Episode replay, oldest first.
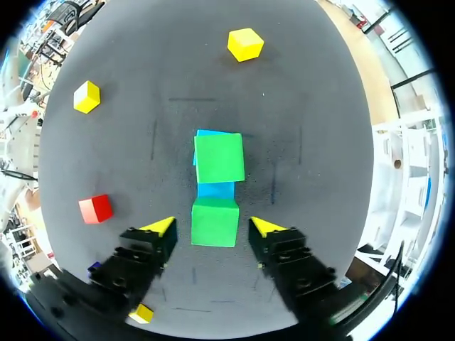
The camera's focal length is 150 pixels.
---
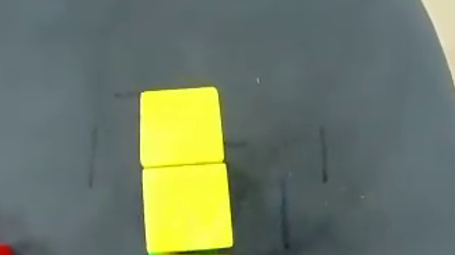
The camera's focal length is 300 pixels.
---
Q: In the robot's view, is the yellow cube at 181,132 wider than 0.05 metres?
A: Nope.
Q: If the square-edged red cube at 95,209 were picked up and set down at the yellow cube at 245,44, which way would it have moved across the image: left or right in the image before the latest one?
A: Right.
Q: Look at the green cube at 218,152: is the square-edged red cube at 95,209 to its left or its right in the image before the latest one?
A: Left.
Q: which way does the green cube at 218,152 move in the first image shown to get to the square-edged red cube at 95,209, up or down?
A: Down.
